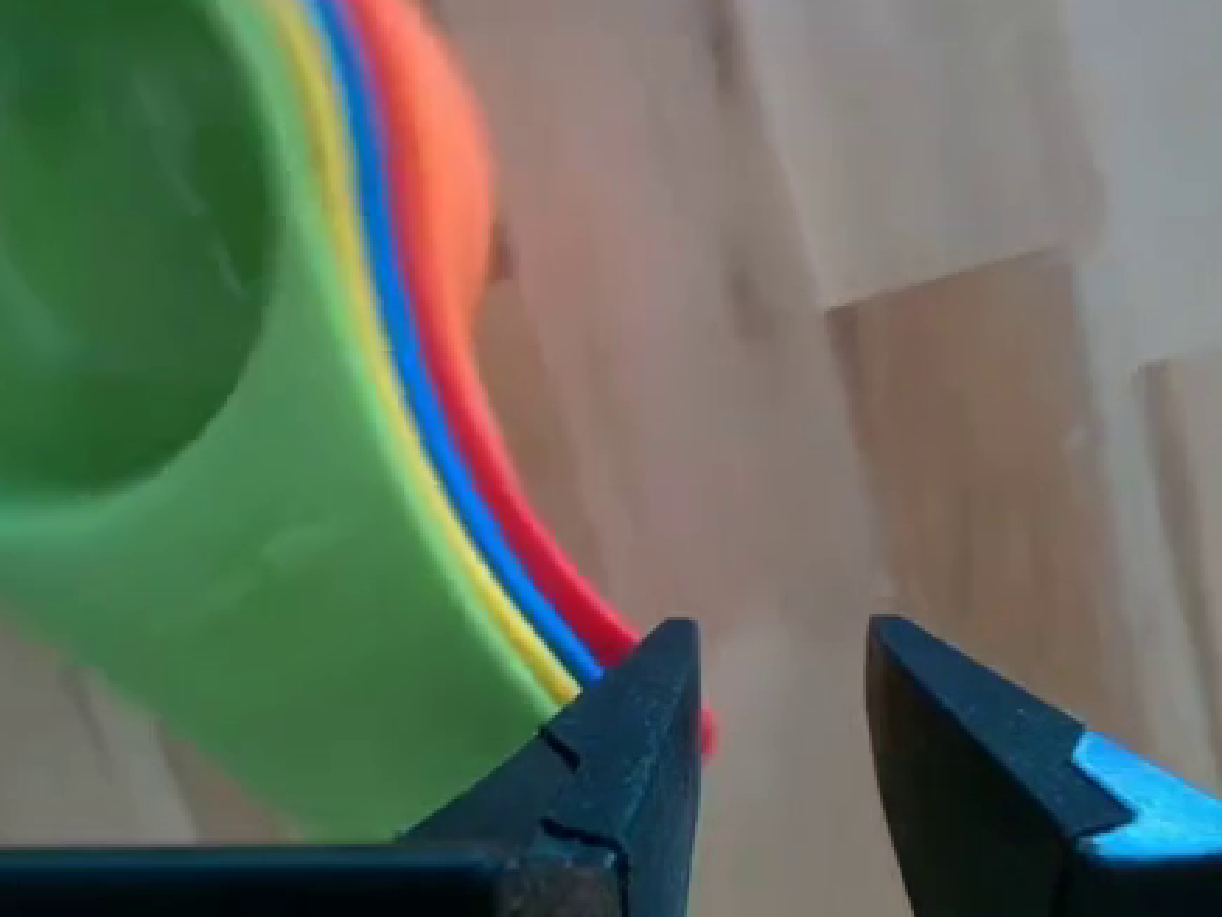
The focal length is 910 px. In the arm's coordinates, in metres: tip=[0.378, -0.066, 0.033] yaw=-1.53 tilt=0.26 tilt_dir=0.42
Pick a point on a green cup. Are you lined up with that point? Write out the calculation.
Green cup: pixel (46, 189)
Spot straight below the gripper: (794, 585)
Error right in the image ≈ -0.121 m
Error up in the image ≈ 0.064 m
Image right, in the arm's axes = (cos(yaw), sin(yaw)) = (cos(-1.53), sin(-1.53)) = (0.041, -0.999)
Image up, in the arm's axes = (-sin(yaw), cos(yaw)) = (0.999, 0.041)
Move = error right · image right + error up · image up = -0.121 · (0.041, -0.999) + 0.064 · (0.999, 0.041) = (0.059, 0.124) m
Goal = tip + move = (0.378, -0.066) + (0.059, 0.124) = (0.437, 0.058) m
Distance to move = √(0.059² + 0.124²) = 0.137 m
Lined up (within 0.02 m)? 0.137 ≥ 0.02, so no
